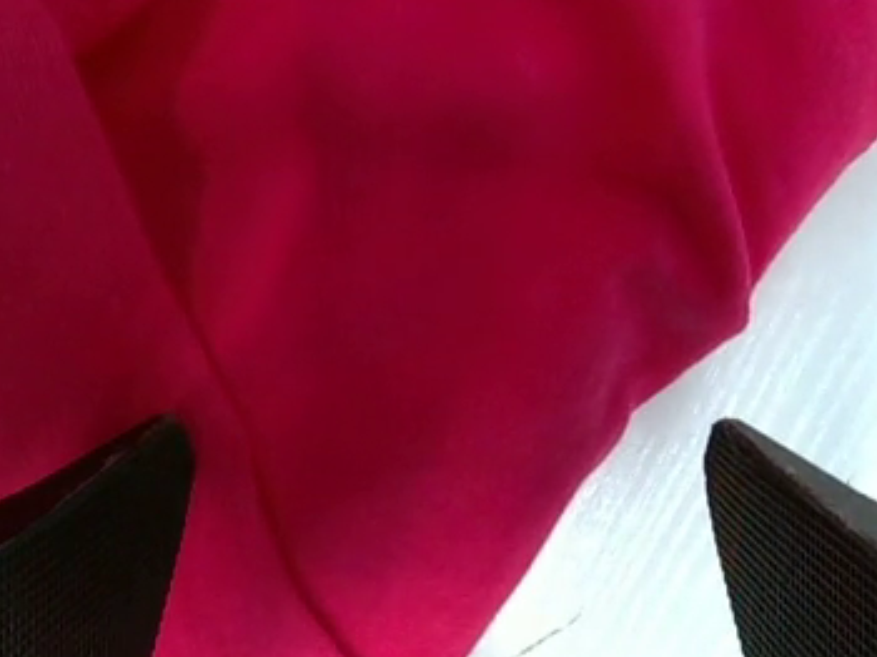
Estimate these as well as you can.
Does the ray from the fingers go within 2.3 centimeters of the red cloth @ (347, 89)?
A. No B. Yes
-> A.
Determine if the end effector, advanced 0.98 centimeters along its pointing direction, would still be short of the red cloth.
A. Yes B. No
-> A.
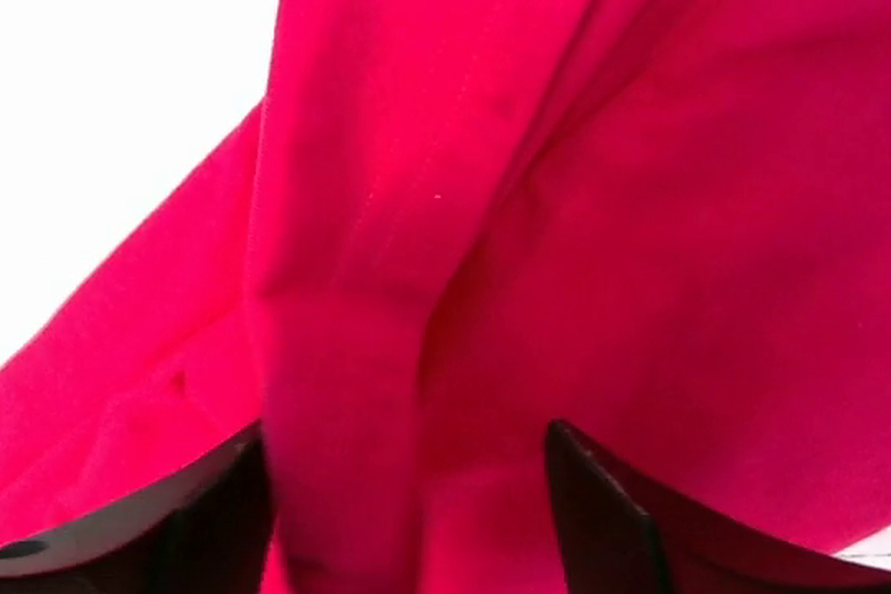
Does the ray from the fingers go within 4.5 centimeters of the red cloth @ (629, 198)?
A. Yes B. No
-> B.
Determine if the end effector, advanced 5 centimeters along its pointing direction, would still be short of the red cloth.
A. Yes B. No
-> B.
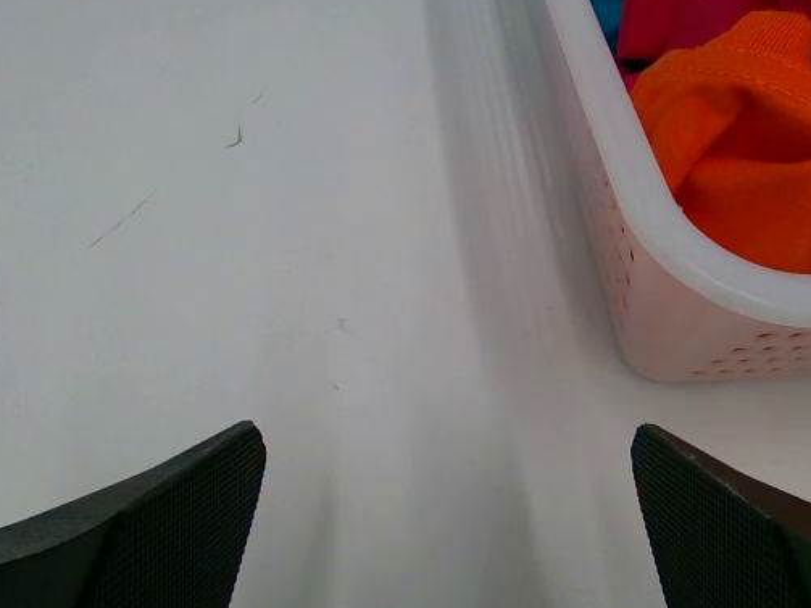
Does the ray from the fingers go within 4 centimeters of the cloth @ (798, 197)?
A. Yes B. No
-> B.
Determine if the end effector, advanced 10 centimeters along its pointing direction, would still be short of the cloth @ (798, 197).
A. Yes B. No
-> B.
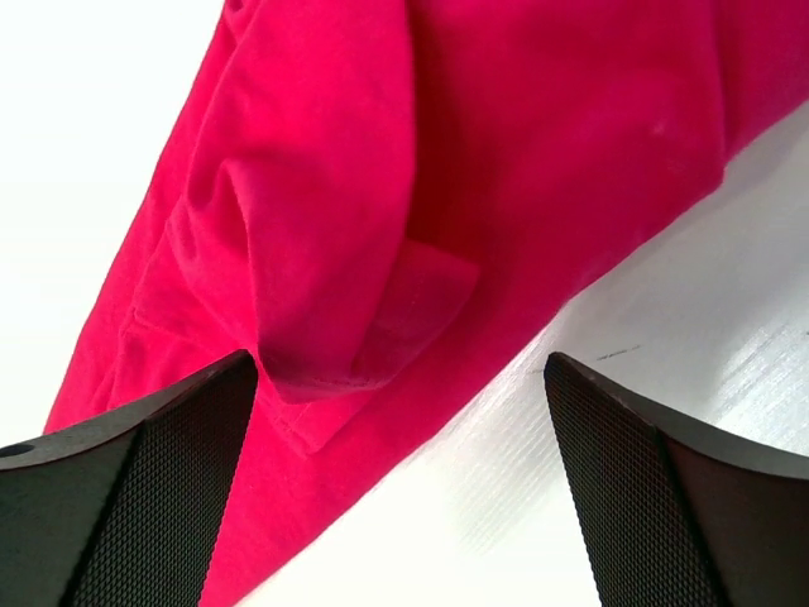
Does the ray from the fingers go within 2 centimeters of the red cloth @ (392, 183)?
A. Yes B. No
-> B.
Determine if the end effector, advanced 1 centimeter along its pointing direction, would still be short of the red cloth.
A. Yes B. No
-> A.
